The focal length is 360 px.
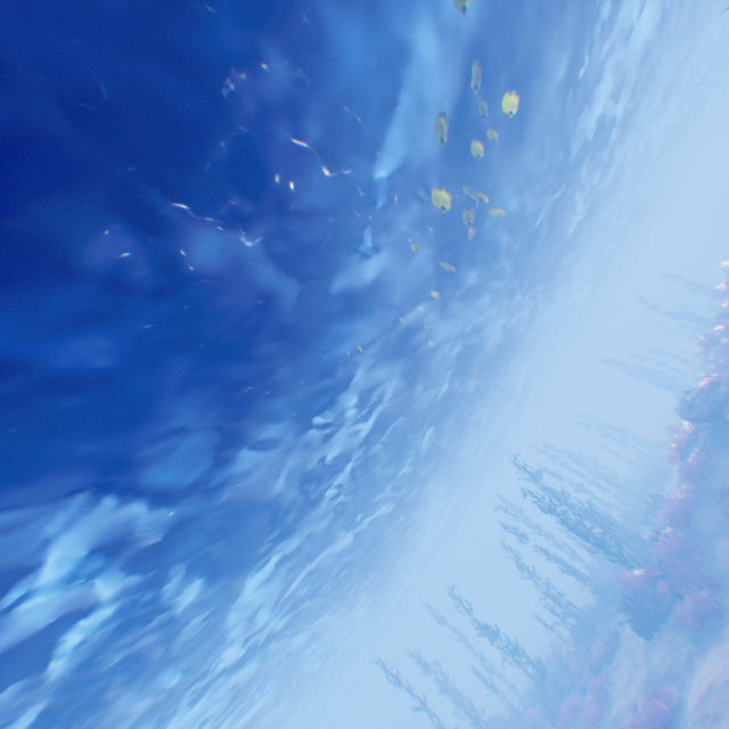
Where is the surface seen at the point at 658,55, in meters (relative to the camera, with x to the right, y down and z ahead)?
(15.76, -16.56, 19.52)

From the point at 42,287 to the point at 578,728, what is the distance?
24.6 metres

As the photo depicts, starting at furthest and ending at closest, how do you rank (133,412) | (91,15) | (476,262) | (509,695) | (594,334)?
(594,334), (509,695), (476,262), (133,412), (91,15)

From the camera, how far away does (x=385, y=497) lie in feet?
72.7

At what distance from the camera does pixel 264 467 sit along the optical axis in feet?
37.5

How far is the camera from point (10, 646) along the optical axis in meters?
7.79

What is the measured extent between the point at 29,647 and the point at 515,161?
19.9 meters

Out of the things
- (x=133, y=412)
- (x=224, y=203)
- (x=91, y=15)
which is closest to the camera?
(x=91, y=15)

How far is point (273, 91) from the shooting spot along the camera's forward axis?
625 cm

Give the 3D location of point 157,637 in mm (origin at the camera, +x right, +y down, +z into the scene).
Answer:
(-6611, 8724, 11656)

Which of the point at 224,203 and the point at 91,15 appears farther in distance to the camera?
the point at 224,203

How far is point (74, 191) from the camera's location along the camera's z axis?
500 centimetres

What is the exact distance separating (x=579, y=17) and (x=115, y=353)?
1708 cm

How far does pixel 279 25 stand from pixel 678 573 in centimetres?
2036

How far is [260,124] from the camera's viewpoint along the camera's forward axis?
634cm

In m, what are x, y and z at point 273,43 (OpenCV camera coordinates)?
(-1.46, -5.18, 5.89)

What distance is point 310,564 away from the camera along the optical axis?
1839cm

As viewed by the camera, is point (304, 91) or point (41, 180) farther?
point (304, 91)

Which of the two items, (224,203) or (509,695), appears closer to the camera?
(224,203)

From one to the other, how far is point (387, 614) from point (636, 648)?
39464 mm

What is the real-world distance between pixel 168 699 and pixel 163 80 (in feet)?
65.6

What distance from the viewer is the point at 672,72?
2289cm

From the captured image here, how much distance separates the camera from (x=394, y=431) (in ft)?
59.0
